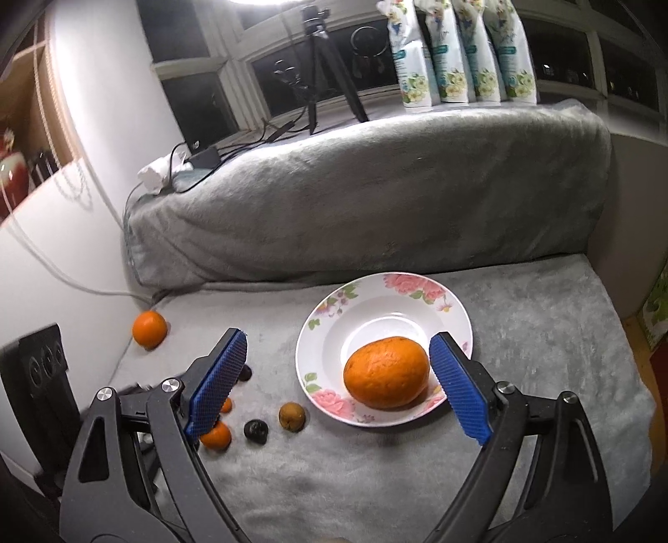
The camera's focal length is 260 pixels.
- Is the big bolster-like hump at pixel (359, 196) less than 20 inches out from the lens? (yes/no)
= yes
- What's the depth of the black adapter at pixel (205, 157) in this frame? (Unit: inches) Round it. Just the number.
= 16
- Camera distance of the surface at (453, 374)? (Unit: inches) Round it. Just the number.
= 3
- How far is the black adapter at pixel (205, 157) from the black tripod at pixel (335, 62)? (Unit: inches) Round it. Just the number.
= 11
